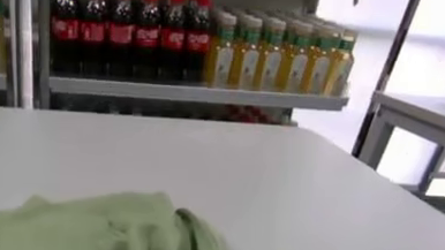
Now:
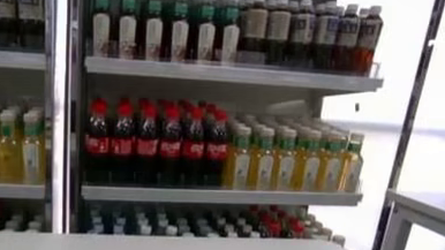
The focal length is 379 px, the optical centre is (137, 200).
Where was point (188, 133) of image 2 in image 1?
[167, 19]
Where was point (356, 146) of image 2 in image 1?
[348, 44]
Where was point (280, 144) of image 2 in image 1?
[267, 38]
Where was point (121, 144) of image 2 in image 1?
[92, 29]
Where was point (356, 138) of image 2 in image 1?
[349, 34]
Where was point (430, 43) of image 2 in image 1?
out of view
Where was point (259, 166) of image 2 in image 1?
[243, 62]
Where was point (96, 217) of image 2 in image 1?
hidden
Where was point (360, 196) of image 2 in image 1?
[345, 100]
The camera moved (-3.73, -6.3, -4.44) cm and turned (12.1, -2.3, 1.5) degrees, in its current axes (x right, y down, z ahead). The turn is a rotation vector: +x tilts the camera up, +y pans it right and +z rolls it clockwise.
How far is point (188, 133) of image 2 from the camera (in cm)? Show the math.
Match in image 1: (167, 19)
Lens distortion: small
Without the rotation = (167, 19) rotated by (-12.1, 2.3, -1.5) degrees = (176, 108)
Shift in y = 108 − 133 = -25 px
Pixels from centre = 108 − 200 = -92 px
Depth = (focal length × move down − pixels from centre × move ahead) ÷ shift = (379 × (-6.3) − (-92) × (-4.44)) ÷ (-25) = (-2387.7 − 408.48) ÷ (-25) = -2796.18 ÷ (-25) = 111.8 cm
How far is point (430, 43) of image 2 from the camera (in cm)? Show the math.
Match in image 1: out of view, so can't triangulate
Estimated depth ≈ 100.1 cm
